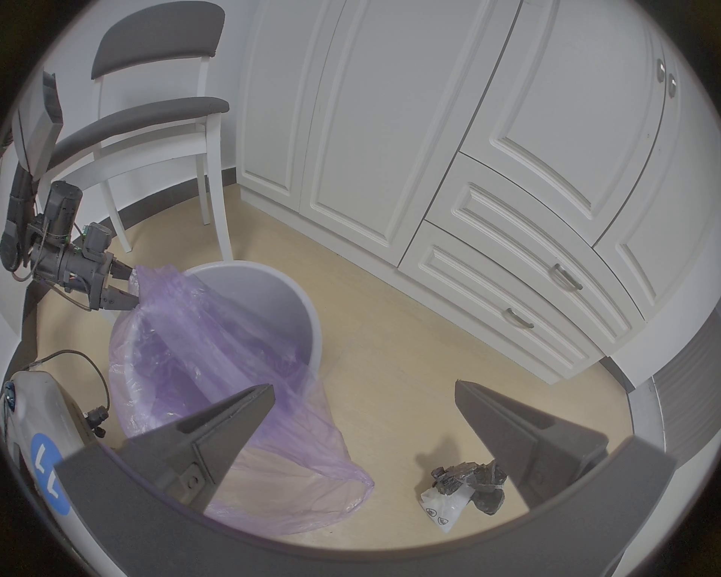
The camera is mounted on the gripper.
d(the spot at pixel (307, 330), the spot at pixel (296, 165)) (cm) = 57.2
the spot at pixel (307, 330) z-depth (cm) = 22.7
measured depth of the spot at pixel (439, 405) (cm) = 42.2
camera range to the spot at pixel (198, 172) (cm) = 47.5
the spot at pixel (519, 364) depth (cm) = 56.7
the spot at pixel (296, 165) observed depth (cm) = 55.1
the spot at pixel (315, 271) camera range (cm) = 61.5
measured distance the spot at pixel (198, 172) to the spot at pixel (519, 364) (cm) = 132.5
